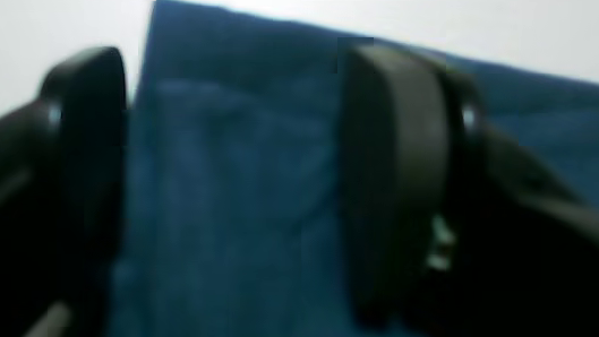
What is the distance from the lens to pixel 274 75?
0.418 feet

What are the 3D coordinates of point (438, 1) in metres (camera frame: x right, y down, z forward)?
(0.032, -0.039, 0.145)

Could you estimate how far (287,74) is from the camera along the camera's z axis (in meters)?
0.127

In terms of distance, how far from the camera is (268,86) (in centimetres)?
12.7

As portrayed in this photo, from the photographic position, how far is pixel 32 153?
8.3cm

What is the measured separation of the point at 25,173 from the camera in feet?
0.264

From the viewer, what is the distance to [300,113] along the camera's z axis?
0.419ft

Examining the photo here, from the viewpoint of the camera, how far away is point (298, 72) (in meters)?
0.128

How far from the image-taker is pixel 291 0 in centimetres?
14.2

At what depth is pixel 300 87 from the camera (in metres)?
0.128

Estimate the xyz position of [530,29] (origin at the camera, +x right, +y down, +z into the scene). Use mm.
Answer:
(53, -32, 145)

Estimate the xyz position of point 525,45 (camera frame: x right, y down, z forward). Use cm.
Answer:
(5.1, -2.8, 14.4)
